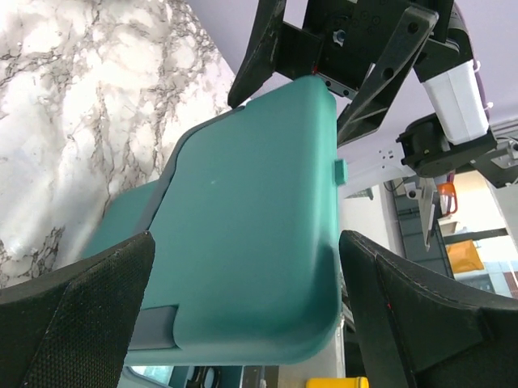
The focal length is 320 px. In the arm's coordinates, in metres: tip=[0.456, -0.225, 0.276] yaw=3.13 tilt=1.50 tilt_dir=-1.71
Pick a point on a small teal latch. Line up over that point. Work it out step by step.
Small teal latch: at (341, 166)
Where the gripper would land: (246, 237)
Offset right in the picture ≈ 0.030 m
Offset up in the picture ≈ 0.045 m
Picture right, in the arm's axes = (cos(yaw), sin(yaw)) = (cos(3.13), sin(3.13)) = (-1.000, 0.012)
Picture up, in the arm's axes = (-sin(yaw), cos(yaw)) = (-0.012, -1.000)
Move = offset right · picture right + offset up · picture up = 0.030 · (-1.000, 0.012) + 0.045 · (-0.012, -1.000) = (-0.031, -0.045) m
Goal = tip + move = (0.456, -0.225) + (-0.031, -0.045) = (0.425, -0.270) m
Length of the move = √((-0.031)² + (-0.045)²) = 0.055 m
Lined up before the move (within 0.02 m)? 0.055 ≥ 0.02, so no
